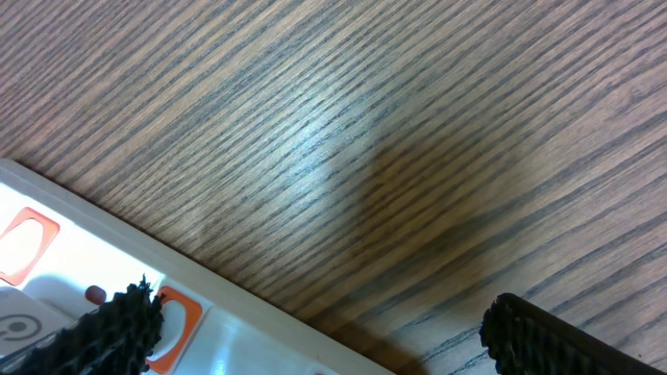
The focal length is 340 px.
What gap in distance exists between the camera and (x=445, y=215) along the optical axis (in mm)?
108

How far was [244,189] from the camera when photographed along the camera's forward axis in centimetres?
11.6

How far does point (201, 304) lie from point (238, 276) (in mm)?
19

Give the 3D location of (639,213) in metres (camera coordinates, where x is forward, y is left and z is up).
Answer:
(0.101, -0.093, -0.008)

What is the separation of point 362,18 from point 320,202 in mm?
61

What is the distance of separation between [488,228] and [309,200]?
5.8 cm

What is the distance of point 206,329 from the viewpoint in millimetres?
100

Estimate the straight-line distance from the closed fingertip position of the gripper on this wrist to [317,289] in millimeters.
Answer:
21

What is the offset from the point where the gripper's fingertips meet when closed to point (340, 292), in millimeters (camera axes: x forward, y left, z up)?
(19, -4, -1)

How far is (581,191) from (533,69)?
0.131ft

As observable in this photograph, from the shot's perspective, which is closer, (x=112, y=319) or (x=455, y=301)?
(x=112, y=319)

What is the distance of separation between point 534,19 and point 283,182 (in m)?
0.092

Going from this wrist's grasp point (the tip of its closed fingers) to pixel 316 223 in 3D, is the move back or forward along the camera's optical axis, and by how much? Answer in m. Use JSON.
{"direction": "forward", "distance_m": 0.019}

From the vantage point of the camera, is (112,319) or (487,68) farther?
(487,68)

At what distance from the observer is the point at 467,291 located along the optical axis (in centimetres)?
10.9

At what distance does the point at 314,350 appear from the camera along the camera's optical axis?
10.3 centimetres

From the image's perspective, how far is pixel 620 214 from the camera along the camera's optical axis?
101mm

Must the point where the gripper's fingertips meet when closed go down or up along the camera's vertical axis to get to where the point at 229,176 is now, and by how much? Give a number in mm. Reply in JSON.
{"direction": "up", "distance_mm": 38}

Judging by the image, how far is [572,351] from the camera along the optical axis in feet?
0.215

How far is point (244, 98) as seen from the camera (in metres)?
0.114

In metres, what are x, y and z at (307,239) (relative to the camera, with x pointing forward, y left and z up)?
(0.114, 0.008, -0.018)

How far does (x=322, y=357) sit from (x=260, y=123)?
7.7cm

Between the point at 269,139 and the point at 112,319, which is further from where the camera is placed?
the point at 269,139

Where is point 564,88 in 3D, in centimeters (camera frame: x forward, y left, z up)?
(10.1, -7.1, 3.0)

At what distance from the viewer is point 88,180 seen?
124 millimetres
